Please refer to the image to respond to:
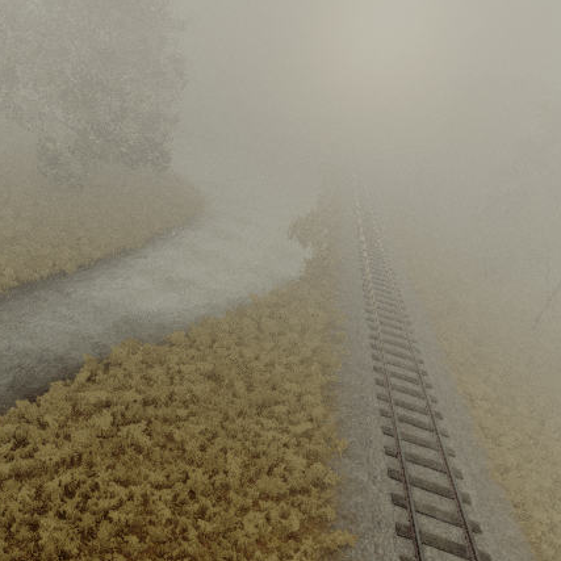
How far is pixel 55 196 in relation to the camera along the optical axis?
2700 cm

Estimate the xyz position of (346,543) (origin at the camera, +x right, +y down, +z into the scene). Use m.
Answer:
(1.65, 6.65, 10.18)

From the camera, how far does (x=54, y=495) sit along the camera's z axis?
355 inches

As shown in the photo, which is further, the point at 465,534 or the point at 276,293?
the point at 276,293

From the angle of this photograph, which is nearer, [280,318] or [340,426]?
[340,426]

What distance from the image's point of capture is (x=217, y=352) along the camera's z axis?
16473 millimetres

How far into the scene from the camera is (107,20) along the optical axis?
26771 mm

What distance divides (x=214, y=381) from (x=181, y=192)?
25.4 m

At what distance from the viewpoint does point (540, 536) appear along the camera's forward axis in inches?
516

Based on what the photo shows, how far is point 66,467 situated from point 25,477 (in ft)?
3.27

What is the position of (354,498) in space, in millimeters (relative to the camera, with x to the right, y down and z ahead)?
(2055, 6194, 11587)

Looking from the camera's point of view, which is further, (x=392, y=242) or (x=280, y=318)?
(x=392, y=242)

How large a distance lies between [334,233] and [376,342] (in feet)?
53.4

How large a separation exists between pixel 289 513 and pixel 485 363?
16057 millimetres

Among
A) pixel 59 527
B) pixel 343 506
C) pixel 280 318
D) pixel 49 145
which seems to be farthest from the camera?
pixel 49 145

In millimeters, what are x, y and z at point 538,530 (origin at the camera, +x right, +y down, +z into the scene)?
(7549, 7445, 12716)

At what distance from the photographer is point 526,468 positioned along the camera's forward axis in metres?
15.9

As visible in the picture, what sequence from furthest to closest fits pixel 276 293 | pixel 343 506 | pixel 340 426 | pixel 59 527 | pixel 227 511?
pixel 276 293
pixel 340 426
pixel 343 506
pixel 227 511
pixel 59 527

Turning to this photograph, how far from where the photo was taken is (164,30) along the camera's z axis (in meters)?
31.3

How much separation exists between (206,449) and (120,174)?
3106 cm

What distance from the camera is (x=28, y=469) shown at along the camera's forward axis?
9.50 meters
